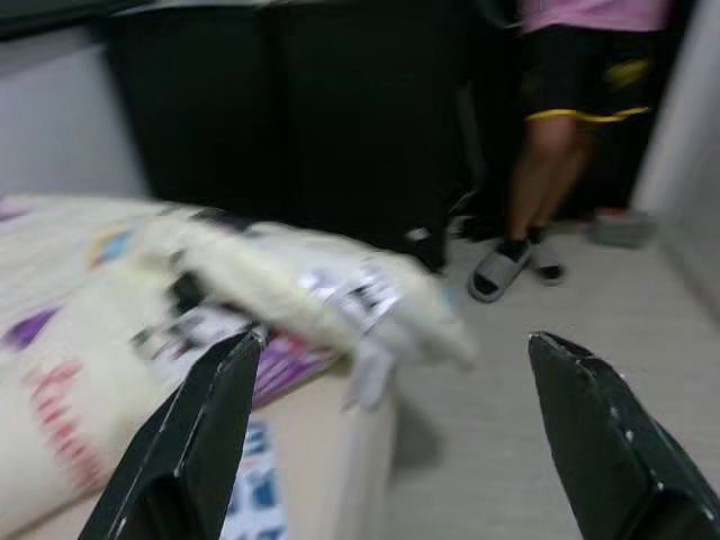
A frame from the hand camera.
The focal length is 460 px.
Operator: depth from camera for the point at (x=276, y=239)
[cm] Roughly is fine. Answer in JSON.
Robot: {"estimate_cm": 67}
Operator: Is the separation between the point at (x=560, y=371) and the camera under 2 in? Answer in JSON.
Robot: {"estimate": false}
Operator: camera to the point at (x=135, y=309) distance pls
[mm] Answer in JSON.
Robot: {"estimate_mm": 587}
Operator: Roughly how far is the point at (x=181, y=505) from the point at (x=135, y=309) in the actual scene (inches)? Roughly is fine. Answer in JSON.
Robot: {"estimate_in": 23}
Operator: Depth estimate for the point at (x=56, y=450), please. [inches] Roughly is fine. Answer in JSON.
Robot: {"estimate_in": 19}
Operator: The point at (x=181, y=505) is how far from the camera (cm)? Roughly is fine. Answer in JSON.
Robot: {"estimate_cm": 7}
